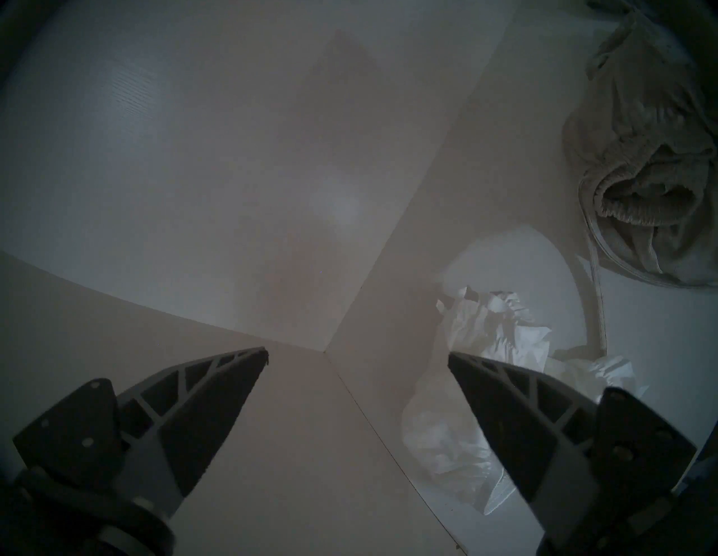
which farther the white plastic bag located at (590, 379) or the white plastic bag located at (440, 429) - the white plastic bag located at (440, 429)
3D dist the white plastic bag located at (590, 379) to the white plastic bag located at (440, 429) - 15.2 centimeters
